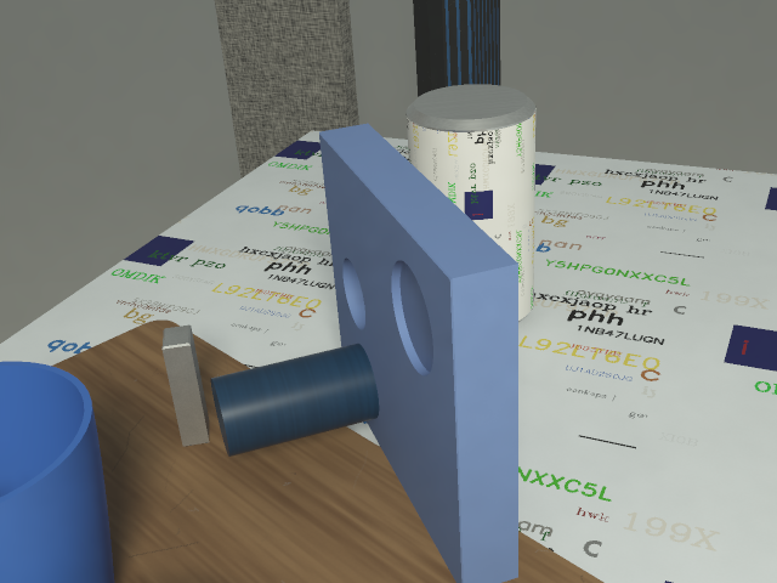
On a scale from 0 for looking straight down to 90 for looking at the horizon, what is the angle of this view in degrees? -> 61°
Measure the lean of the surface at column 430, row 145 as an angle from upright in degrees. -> 0°
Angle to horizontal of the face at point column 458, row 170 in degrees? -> 90°
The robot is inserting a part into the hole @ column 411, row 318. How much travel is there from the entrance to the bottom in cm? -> 0.3 cm
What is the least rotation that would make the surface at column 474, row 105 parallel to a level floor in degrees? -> 0°
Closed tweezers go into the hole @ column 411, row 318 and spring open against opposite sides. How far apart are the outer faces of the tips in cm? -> 4.3 cm
